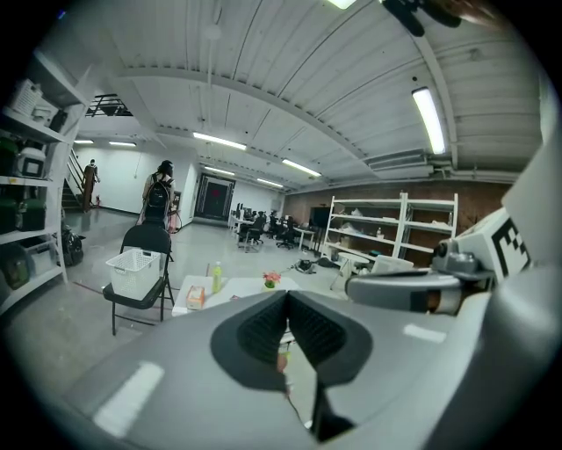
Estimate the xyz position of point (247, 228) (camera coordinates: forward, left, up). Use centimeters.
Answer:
(368.2, 108.0, -9.8)

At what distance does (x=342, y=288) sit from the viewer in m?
2.183

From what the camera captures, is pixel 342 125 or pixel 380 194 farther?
pixel 380 194

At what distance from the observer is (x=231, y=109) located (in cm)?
188.8

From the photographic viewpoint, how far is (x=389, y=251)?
2565 mm

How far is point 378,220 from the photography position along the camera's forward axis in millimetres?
2502

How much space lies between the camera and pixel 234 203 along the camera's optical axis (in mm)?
5271

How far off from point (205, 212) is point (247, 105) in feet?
15.214

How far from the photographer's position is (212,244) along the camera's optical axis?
10.586ft

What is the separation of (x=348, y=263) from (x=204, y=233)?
4456 mm

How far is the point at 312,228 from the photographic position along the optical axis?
5034mm

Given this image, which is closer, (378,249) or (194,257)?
(194,257)

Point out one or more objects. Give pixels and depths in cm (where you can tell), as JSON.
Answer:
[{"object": "backpack", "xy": [158, 195]}, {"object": "bottle", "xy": [216, 276], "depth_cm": 83.5}]

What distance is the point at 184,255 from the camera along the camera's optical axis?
217.5 cm

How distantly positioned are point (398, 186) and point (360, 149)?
139.3 centimetres

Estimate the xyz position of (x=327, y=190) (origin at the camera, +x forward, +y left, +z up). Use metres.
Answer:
(4.870, -1.606, 1.355)

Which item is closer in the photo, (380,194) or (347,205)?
(380,194)

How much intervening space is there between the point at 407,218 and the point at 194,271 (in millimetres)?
4126
